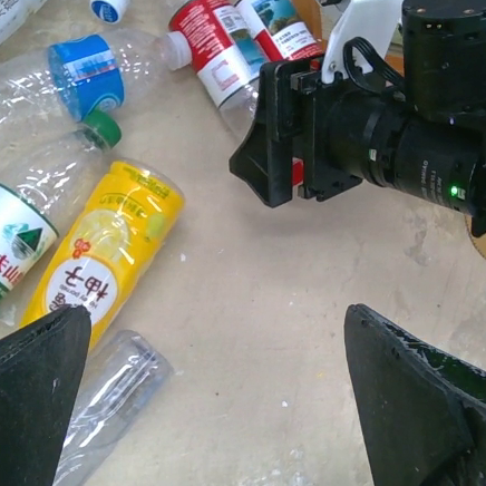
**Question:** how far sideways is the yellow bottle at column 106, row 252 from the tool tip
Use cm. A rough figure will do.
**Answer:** 9 centimeters left to line up with the yellow bottle at column 106, row 252.

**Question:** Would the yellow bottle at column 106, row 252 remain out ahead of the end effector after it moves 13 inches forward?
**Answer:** nope

